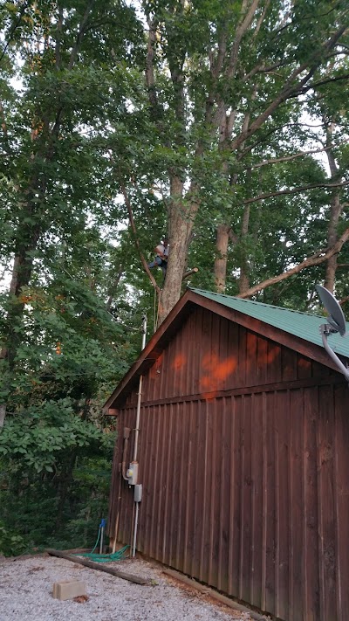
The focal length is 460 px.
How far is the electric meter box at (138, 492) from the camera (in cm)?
862.1
